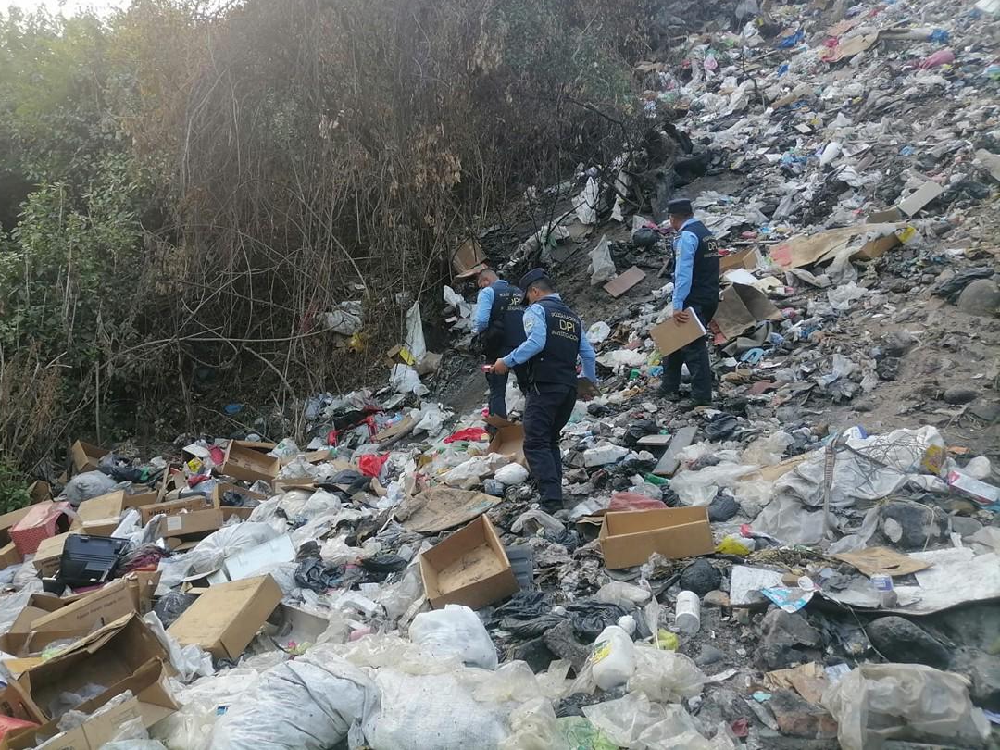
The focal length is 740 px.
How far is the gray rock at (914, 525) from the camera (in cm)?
322.3
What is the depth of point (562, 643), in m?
2.92
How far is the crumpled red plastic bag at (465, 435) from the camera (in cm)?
600.0
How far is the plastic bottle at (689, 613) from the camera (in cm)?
301.8
